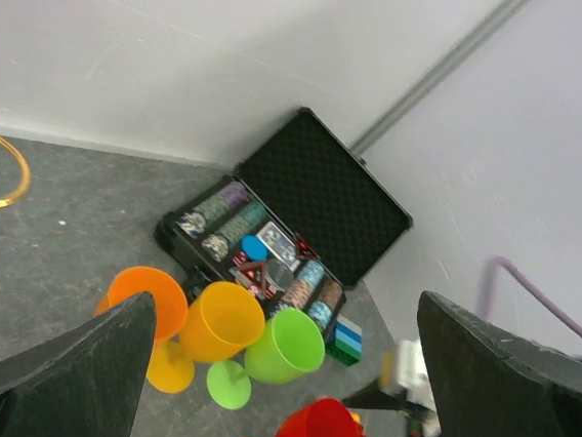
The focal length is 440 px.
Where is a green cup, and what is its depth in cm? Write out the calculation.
Location: (277, 359)
Opposite edges: (257, 379), (314, 323)
Apparent size = √((314 - 257)² + (379 - 323)²) = 80 px
True size ≈ 10.2 cm
Depth = focal length · true size / apparent size = 440 · 10.2 / 80 = 56.1 cm
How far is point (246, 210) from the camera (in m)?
0.791
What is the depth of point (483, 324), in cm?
11.1
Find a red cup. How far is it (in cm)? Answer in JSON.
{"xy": [319, 436], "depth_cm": 53.6}
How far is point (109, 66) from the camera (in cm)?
64.9
